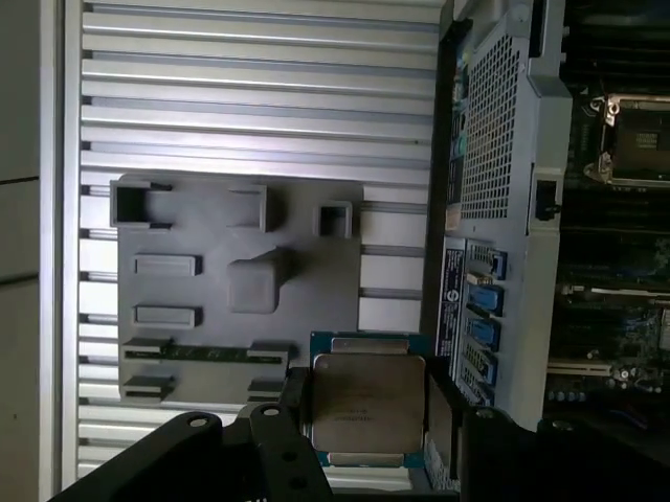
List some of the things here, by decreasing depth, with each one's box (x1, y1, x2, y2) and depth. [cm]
gray plastic tray: [111, 174, 362, 404], 37.2 cm
computer motherboard: [544, 0, 670, 461], 35.0 cm
metal CPU socket: [584, 94, 670, 187], 34.7 cm
metal computer case: [446, 1, 571, 430], 23.1 cm
metal CPU socket: [312, 353, 425, 454], 15.6 cm

